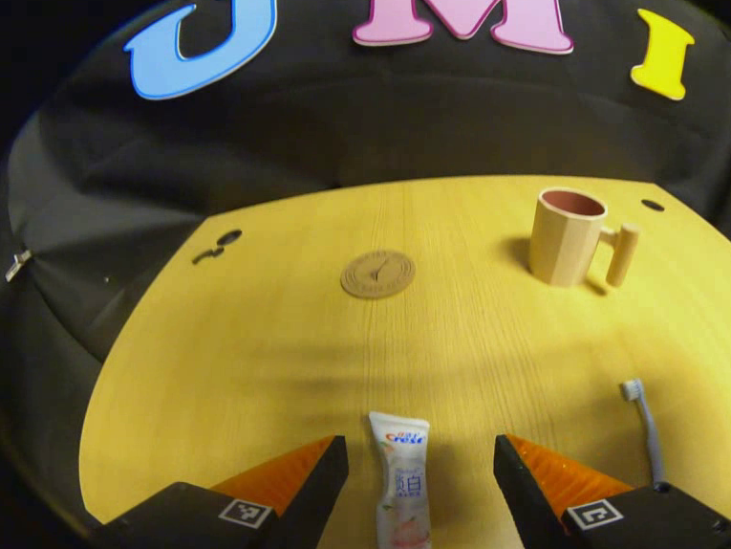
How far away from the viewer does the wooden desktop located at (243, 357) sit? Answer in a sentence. Looking through the camera, the wooden desktop located at (243, 357) is about 30.6 cm away.
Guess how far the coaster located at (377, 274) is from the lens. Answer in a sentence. In camera coordinates, the coaster located at (377, 274) has a depth of 38.0 cm.
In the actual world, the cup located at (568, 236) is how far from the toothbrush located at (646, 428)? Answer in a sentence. The cup located at (568, 236) and the toothbrush located at (646, 428) are 23.2 cm apart.
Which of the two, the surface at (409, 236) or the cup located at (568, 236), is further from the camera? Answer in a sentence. Looking at the surface at (409, 236) and the cup located at (568, 236), the one further back is the surface at (409, 236).
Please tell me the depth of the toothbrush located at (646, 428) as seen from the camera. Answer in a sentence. In camera coordinates, the toothbrush located at (646, 428) has a depth of 14.4 cm.
